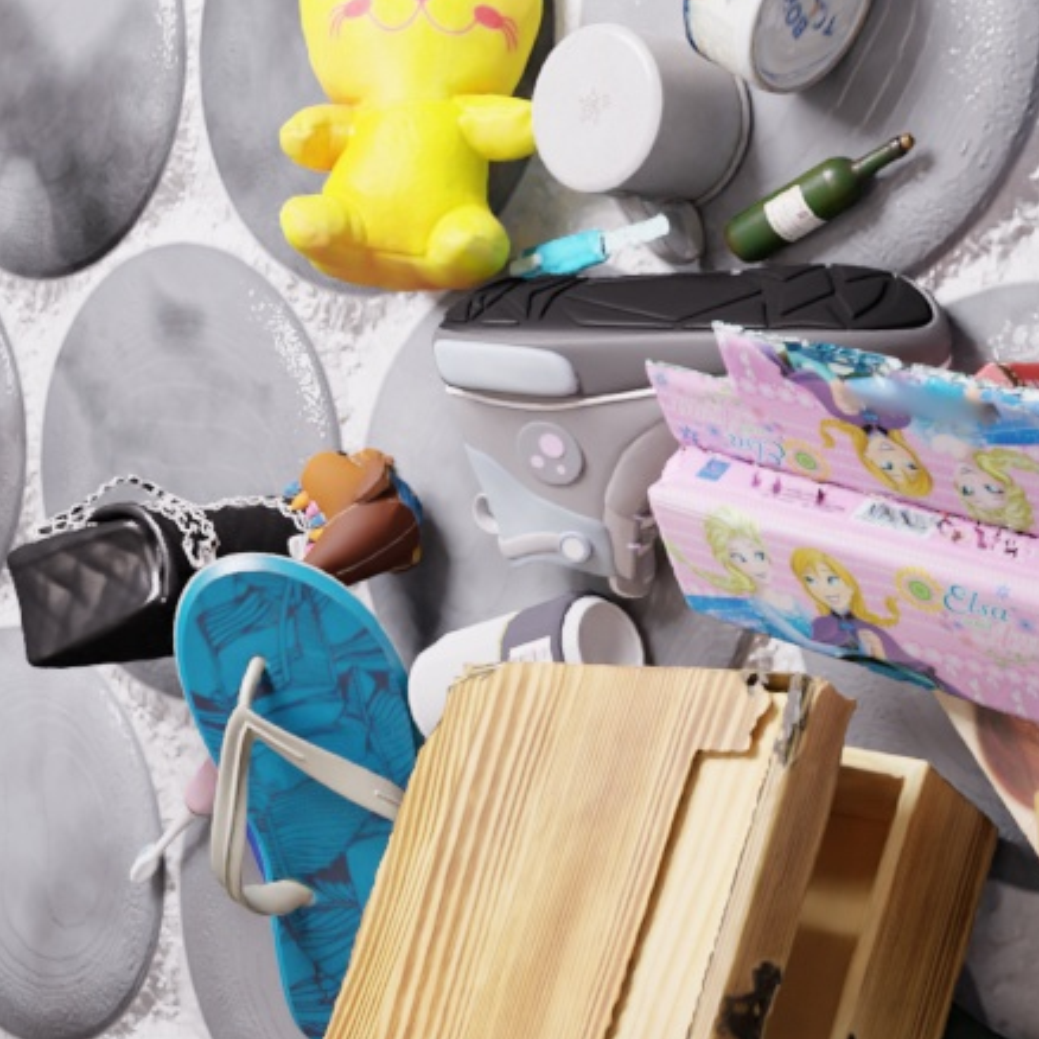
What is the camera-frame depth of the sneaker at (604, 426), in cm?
102.4
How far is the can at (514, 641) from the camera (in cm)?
109.9
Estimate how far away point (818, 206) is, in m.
0.99
